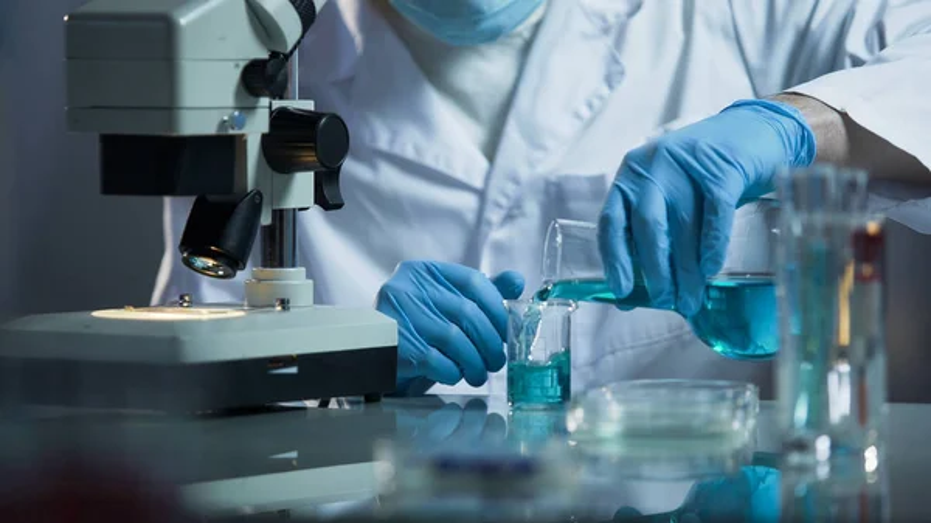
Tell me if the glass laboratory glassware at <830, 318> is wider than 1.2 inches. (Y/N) Y
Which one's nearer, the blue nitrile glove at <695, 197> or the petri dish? The petri dish
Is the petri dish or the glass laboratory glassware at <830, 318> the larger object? The glass laboratory glassware
